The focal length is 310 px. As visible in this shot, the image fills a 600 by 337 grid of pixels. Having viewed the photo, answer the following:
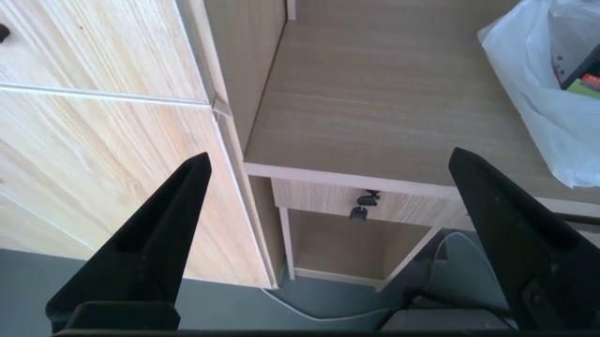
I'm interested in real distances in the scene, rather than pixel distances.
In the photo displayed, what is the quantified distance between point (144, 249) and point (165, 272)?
0.013 m

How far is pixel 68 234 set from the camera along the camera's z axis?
2.091 feet

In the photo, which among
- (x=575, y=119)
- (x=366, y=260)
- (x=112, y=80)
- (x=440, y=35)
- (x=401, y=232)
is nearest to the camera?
(x=112, y=80)

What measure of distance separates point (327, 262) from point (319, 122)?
53.1 centimetres

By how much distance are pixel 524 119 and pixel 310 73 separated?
274 millimetres

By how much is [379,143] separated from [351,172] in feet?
0.189

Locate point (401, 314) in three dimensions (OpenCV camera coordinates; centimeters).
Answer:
(28.0, 38.6, 84.5)

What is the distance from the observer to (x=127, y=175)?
0.383 metres

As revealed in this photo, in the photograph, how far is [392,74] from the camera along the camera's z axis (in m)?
0.439

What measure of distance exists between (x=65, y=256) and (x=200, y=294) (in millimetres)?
388

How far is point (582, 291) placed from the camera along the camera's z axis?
0.226ft

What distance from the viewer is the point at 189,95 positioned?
25.5 centimetres

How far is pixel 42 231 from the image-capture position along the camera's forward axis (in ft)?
2.151

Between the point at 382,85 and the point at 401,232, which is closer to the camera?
the point at 382,85

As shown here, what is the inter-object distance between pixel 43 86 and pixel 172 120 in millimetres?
114

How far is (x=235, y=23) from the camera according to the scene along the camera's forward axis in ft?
0.909

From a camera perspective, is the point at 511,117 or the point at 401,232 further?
the point at 401,232

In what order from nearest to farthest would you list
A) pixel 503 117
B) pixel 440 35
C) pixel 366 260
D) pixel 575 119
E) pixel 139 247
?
pixel 139 247 < pixel 575 119 < pixel 503 117 < pixel 440 35 < pixel 366 260

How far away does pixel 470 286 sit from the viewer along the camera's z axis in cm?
88.4

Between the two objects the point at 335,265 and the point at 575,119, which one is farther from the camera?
the point at 335,265

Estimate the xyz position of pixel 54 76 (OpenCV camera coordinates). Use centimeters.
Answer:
(-20.9, -8.4, 25.5)

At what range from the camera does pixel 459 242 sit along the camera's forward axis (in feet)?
3.136

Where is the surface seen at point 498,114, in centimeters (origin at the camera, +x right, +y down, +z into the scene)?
(26.0, -8.0, 40.0)
